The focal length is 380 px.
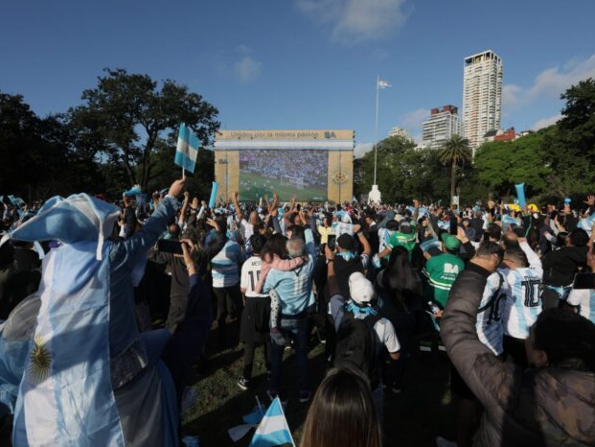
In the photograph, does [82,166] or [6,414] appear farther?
[82,166]

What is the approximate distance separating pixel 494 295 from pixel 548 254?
125 inches

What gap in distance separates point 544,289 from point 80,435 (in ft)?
17.0

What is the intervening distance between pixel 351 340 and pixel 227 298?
11.2 ft

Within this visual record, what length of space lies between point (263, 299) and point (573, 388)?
136 inches

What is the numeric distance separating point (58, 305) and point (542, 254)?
36.5ft

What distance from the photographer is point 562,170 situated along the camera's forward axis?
32347mm

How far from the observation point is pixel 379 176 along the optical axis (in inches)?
2739

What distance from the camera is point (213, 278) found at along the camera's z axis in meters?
5.67

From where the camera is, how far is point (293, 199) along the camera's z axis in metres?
8.52

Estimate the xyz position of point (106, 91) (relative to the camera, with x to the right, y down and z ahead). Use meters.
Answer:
(-16.66, -11.52, 33.19)

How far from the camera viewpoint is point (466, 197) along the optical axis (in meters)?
56.8

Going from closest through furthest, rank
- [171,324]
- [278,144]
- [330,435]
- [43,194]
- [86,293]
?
[330,435] < [86,293] < [171,324] < [43,194] < [278,144]

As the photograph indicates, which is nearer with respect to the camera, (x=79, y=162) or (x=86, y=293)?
(x=86, y=293)

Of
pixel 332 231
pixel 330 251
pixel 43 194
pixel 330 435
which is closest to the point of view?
pixel 330 435

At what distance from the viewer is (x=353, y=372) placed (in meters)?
1.60

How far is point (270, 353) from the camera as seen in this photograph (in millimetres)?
4560

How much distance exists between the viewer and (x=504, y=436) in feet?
5.02

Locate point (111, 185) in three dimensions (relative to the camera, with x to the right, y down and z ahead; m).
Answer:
(-19.95, -4.07, 40.77)

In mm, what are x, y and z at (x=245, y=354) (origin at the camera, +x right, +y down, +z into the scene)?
(-628, 1591, 4612)

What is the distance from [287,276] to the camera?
4.18 m

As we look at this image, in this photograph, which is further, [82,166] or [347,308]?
[82,166]

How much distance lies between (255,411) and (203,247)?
2635mm
